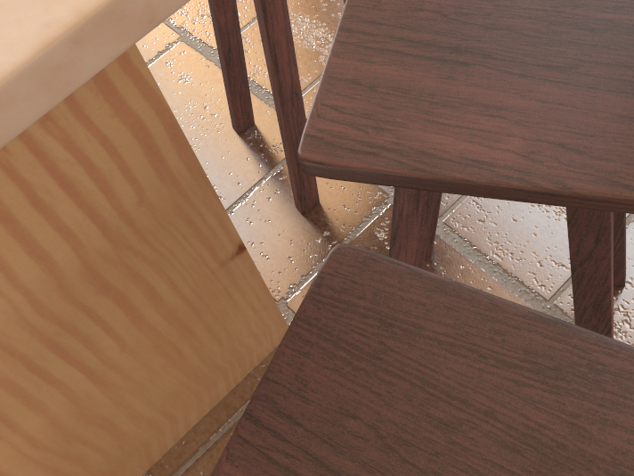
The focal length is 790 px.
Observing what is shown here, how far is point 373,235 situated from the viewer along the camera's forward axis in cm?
178

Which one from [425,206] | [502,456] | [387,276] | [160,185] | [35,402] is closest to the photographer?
[502,456]

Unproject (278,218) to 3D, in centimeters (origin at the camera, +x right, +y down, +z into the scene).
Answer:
(-9, -5, 185)

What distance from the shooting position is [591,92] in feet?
2.74

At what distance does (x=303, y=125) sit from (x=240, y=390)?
57cm

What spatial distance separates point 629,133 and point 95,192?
2.14ft

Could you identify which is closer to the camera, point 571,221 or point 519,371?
point 519,371

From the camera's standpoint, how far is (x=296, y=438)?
71 cm

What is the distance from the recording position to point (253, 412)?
732 mm

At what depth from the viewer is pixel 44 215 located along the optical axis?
99 cm

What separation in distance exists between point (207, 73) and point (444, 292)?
1505 mm

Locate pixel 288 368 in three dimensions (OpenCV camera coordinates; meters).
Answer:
(-0.03, 0.12, 0.75)

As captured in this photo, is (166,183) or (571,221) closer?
(571,221)

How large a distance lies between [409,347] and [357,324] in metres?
0.05

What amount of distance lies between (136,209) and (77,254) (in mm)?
101

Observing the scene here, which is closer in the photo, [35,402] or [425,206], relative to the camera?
[425,206]

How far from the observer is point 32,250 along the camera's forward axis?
1.01 metres

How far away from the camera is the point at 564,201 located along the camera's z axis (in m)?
0.79

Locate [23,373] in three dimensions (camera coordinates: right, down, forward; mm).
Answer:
(-426, 196, 1152)

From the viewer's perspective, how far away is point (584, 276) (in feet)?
3.49

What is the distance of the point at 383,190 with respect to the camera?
1835 mm

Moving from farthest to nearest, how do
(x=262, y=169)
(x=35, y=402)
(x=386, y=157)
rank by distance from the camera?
1. (x=262, y=169)
2. (x=35, y=402)
3. (x=386, y=157)

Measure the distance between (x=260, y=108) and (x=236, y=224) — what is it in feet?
1.13
